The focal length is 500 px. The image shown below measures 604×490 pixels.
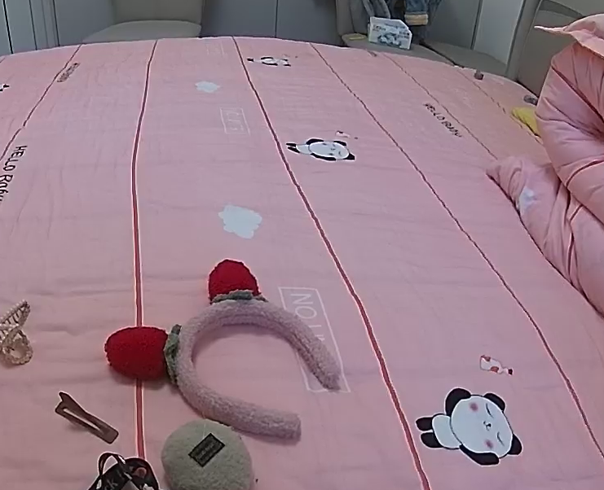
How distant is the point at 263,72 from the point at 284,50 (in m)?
0.277

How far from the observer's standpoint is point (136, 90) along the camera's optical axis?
109.8cm

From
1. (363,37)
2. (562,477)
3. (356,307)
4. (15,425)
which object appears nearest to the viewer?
(15,425)

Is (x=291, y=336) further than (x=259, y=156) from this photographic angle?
No

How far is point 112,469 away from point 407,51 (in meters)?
1.855

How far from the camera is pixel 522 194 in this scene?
0.867 m

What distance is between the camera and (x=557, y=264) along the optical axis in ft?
2.515

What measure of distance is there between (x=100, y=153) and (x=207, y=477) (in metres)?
0.655

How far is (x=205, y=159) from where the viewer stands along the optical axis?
0.839 meters

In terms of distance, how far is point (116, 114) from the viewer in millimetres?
973

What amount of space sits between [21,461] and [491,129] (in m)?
1.272

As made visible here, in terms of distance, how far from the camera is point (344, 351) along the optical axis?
0.524 meters

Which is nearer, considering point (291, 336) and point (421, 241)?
point (291, 336)

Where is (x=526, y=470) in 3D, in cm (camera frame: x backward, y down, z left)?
(-43.6, 20.5, -24.0)

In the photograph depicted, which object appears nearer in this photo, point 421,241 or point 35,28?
point 421,241

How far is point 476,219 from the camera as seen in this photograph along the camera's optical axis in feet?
2.728

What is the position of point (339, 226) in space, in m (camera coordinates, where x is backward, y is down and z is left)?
(-0.727, -0.028, -0.054)

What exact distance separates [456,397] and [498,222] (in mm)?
437

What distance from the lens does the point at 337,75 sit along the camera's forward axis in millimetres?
1359

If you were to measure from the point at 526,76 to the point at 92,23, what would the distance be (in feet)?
6.088

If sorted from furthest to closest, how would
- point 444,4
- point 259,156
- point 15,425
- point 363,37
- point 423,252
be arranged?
1. point 444,4
2. point 363,37
3. point 259,156
4. point 423,252
5. point 15,425

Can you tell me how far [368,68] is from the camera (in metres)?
1.464

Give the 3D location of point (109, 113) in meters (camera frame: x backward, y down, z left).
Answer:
(-0.976, -0.292, 0.380)
